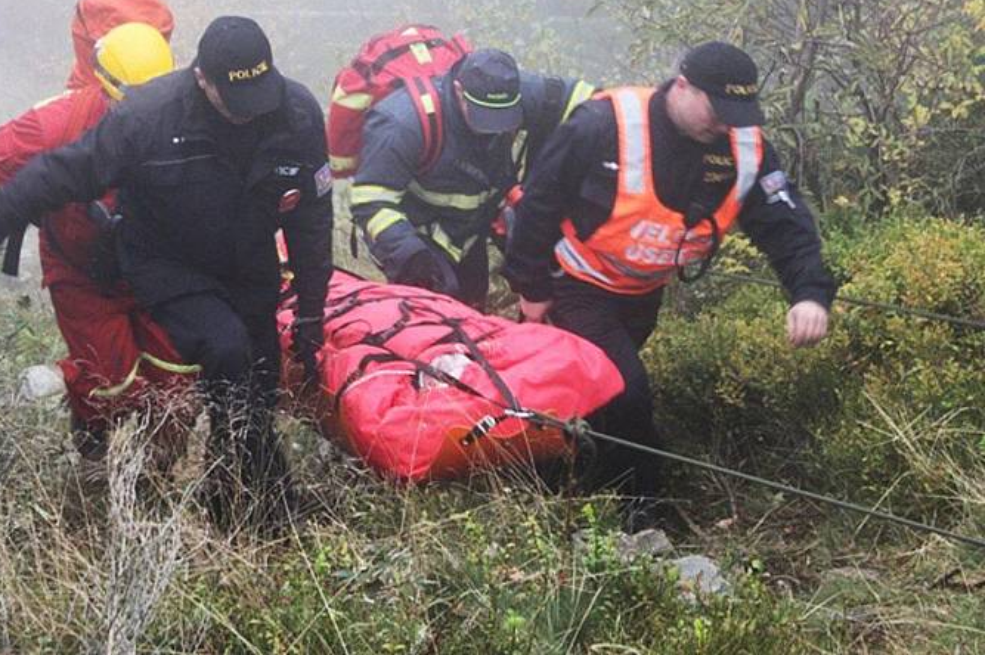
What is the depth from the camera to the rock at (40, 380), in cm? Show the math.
Edges: (20, 383), (65, 383)
Real size parallel to the image plane ≈ 23.3 cm
Apparent size = 65 - 20 = 45 px
Focal length ≈ 1250 px
Distance = focal length · real size / apparent size = 1250 · 23.3 / 45 = 647.2 cm
